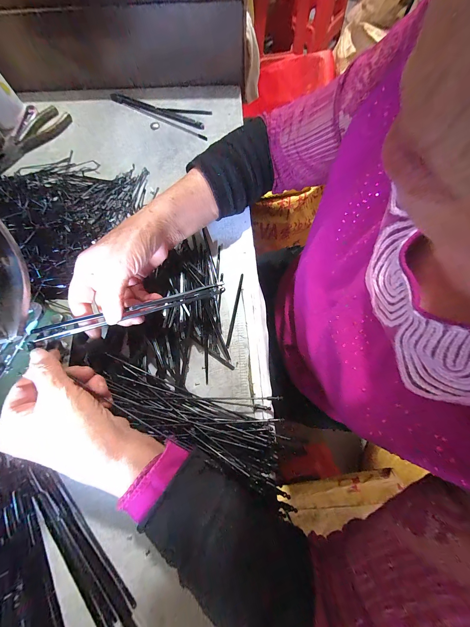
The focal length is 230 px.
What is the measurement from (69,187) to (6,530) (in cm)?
41.3

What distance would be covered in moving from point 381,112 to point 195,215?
18.6 centimetres

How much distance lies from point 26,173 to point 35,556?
1.578 feet

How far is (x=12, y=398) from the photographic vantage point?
0.184 metres

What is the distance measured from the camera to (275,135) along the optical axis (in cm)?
27.5

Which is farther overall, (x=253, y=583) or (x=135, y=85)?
(x=135, y=85)

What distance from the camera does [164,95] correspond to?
1.361ft

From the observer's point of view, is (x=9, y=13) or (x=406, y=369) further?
(x=9, y=13)

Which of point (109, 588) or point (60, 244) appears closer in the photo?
point (109, 588)

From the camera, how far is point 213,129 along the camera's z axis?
1.294ft

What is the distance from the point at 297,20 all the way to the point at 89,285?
98.27 inches

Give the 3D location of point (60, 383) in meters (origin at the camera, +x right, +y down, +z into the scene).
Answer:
(-0.135, 0.054, 0.176)

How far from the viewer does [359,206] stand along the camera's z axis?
21.6cm

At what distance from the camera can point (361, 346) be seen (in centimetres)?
21.5

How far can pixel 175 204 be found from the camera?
240mm

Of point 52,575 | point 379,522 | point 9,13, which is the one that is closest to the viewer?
point 379,522

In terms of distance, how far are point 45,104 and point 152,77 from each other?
19.2cm

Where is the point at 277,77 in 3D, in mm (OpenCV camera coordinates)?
(138, -761, 735)

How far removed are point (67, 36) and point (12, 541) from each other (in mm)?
678

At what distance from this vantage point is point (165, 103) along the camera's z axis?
1.322 feet

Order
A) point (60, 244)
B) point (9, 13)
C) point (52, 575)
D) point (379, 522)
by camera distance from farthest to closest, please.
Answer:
point (9, 13)
point (60, 244)
point (52, 575)
point (379, 522)

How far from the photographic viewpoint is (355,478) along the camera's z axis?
405 mm

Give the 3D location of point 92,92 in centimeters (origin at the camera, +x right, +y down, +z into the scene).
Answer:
(-25.9, -40.0, 41.4)
